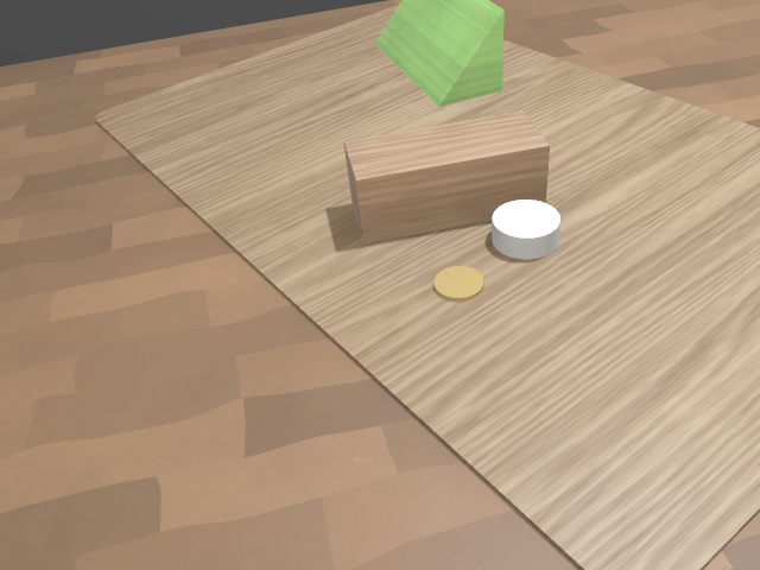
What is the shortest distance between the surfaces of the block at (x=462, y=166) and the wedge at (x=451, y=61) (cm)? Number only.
9.0

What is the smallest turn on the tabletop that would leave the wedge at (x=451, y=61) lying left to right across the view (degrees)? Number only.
70

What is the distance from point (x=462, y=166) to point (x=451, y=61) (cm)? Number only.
15.0

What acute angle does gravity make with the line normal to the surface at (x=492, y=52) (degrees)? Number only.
90

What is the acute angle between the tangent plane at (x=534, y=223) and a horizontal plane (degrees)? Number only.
0

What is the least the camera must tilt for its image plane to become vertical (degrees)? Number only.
40

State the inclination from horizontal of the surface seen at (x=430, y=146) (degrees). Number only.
0

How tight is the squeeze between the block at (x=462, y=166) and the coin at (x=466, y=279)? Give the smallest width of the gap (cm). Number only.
3.1

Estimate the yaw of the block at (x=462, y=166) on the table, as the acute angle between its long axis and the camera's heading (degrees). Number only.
84

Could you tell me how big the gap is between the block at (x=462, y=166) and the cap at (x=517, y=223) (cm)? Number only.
0.4

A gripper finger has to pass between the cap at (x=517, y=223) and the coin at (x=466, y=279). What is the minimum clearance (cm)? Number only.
1.8

